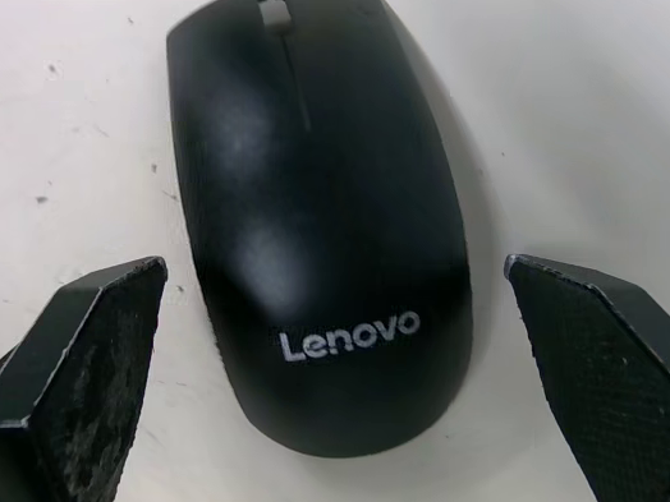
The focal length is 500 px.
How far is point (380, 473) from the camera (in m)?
0.103
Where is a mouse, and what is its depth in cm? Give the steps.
Position in the image: (321, 205)
Endpoints: (191, 250), (453, 184)
Span in pixels = sqrt((453 - 191)**2 + (250 - 184)**2) = 270 px
Actual span ~ 5.6 cm
Depth = focal length * actual span / span in pixels = 500 * 5.6 / 270 = 10.4 cm
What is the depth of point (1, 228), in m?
0.123
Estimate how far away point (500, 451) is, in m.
0.098
